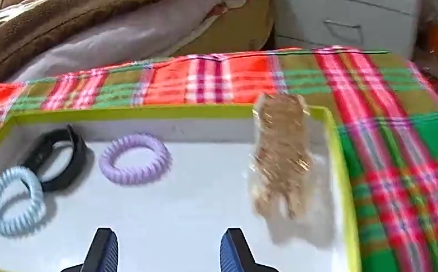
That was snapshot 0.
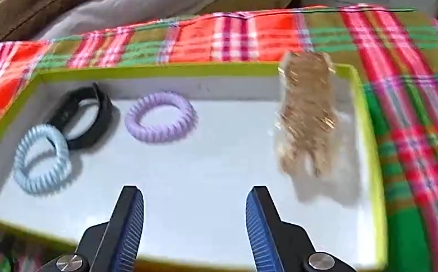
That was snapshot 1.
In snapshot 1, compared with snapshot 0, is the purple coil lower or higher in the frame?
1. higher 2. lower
1. higher

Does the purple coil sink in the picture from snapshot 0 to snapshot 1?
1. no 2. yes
1. no

